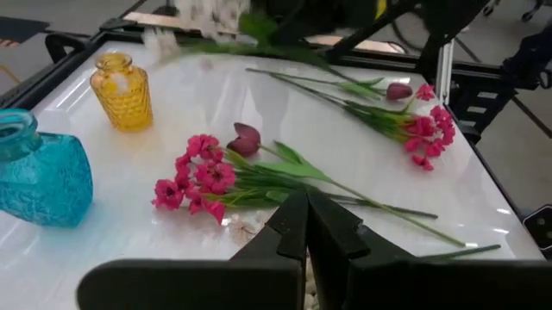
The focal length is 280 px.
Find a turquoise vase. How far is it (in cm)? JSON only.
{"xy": [45, 167], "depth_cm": 25.3}
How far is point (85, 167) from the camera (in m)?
0.301
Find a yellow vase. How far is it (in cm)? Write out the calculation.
Position in the image: (119, 78)
Edges: (101, 103), (147, 79)
Size in pixels = sqrt((147 - 101)^2 + (103 - 79)^2) = 52 px
Physical size ≈ 7.4 cm
Distance = focal length * physical size / size in pixels = 280 * 7.4 / 52 = 39.8 cm
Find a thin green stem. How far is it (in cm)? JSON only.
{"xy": [454, 241], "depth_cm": 34.6}
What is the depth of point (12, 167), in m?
0.240
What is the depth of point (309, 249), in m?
0.095
